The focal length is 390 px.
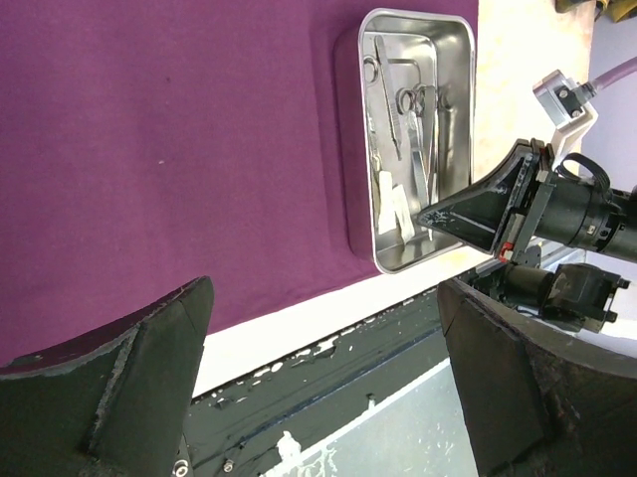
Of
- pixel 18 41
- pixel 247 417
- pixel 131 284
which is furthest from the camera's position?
pixel 247 417

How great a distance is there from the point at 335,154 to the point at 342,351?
0.214 meters

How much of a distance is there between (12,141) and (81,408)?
232 mm

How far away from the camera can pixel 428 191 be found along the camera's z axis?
0.459 meters

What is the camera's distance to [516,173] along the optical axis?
0.324 m

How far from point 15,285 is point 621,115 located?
0.906m

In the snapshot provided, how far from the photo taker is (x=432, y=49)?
42.3 centimetres

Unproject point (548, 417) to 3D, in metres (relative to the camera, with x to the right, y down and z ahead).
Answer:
(0.044, 0.035, 0.075)

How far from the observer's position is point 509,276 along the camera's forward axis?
0.588 m

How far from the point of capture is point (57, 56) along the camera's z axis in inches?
9.27

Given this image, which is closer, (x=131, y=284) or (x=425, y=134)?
(x=131, y=284)

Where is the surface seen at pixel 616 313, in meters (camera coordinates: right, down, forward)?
(0.359, 0.091, 0.470)

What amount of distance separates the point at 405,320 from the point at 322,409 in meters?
0.148

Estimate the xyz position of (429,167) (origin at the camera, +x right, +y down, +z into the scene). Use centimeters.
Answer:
(12.3, -8.4, 45.2)

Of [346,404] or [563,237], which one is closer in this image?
[563,237]

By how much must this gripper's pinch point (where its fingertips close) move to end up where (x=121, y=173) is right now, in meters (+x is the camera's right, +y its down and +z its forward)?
(-0.141, -0.065, 0.119)

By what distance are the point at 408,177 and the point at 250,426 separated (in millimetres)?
307

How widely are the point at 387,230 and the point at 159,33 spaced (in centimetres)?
28.0

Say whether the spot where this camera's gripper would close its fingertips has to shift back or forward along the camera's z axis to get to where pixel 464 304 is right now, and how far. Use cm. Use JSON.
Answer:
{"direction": "back", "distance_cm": 2.8}

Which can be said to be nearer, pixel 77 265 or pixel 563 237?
pixel 77 265

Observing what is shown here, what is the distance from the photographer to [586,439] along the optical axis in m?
0.065

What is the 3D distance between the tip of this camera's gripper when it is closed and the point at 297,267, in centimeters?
22.3

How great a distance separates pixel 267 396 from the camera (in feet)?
1.246

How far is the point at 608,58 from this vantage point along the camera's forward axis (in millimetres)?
697

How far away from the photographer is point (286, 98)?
332 millimetres

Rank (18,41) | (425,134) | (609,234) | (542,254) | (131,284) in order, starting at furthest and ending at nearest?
(542,254)
(425,134)
(609,234)
(131,284)
(18,41)

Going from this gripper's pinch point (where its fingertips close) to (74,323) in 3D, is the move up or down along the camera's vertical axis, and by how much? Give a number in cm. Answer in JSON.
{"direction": "down", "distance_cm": 3.9}
